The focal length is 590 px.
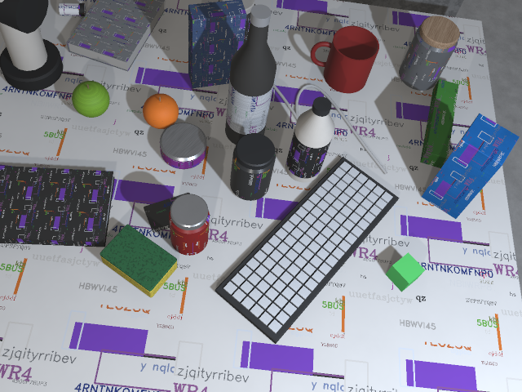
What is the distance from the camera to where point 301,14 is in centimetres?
130.1

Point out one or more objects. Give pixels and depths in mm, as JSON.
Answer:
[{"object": "box", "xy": [440, 124], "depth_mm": 1141}]

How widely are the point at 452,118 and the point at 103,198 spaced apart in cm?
67.9

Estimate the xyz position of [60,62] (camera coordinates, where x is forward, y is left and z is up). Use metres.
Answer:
(1.133, 0.387, 0.258)

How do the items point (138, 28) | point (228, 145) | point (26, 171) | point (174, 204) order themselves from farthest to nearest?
point (138, 28)
point (228, 145)
point (26, 171)
point (174, 204)

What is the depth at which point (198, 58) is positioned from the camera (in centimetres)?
109.5

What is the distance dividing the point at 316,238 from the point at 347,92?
351 mm

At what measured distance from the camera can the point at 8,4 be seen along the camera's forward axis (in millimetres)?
951

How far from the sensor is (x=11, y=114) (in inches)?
43.01

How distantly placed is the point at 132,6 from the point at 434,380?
3.021 ft

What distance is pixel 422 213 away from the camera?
3.544ft

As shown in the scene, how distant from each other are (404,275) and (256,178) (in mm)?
294

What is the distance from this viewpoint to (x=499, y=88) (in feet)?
8.007

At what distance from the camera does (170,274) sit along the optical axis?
96.6cm

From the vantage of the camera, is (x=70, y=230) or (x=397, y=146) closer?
(x=70, y=230)

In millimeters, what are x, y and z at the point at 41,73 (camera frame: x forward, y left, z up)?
(1102, 413, 229)

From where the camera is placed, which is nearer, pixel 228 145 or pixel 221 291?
pixel 221 291

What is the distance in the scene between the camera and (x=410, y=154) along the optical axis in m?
1.143
